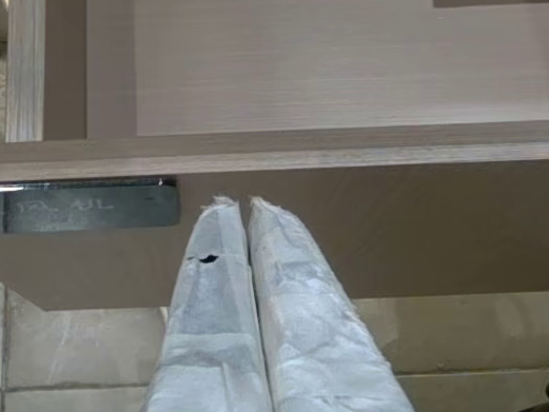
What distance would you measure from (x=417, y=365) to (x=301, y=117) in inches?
12.43

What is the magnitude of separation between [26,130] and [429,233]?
0.600 feet

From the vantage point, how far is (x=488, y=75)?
0.466 metres

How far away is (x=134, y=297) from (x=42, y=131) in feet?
0.371

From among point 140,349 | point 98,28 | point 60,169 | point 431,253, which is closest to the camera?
point 60,169

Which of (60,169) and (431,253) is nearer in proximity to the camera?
(60,169)

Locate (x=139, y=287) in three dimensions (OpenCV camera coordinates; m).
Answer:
(-0.072, 0.043, 0.353)

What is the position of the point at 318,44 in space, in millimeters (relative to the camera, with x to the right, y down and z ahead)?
(26, -104, 460)

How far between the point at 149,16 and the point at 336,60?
12.6 centimetres

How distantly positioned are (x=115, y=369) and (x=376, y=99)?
1.120 feet

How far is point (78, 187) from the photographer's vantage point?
0.211 metres

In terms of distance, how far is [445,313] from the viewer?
26.48 inches

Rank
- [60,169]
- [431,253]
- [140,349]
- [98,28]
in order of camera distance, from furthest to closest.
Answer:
[140,349] → [98,28] → [431,253] → [60,169]

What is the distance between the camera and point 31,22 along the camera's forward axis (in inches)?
12.56

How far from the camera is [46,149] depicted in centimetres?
21.3

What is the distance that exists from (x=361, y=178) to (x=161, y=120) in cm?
23.3

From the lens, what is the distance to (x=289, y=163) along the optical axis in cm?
21.6

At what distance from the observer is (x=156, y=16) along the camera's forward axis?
45.3cm

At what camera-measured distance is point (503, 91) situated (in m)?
0.464

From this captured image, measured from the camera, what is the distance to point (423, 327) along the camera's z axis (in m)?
0.665

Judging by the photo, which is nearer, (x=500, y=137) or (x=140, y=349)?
(x=500, y=137)

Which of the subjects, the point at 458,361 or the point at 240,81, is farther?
the point at 458,361

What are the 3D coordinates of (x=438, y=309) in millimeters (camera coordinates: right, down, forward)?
(153, 99, 671)
